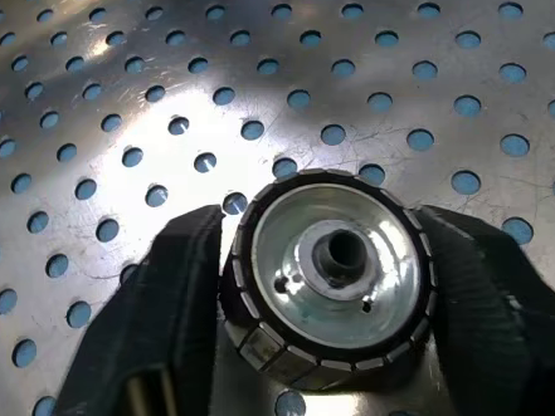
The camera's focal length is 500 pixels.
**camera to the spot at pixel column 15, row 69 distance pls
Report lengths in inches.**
6.5

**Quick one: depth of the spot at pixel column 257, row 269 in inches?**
3.6

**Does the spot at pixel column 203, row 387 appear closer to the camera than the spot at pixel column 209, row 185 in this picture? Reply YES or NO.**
YES.

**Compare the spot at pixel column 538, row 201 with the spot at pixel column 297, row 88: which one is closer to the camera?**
spot at pixel column 538, row 201

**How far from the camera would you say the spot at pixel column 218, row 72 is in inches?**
5.9

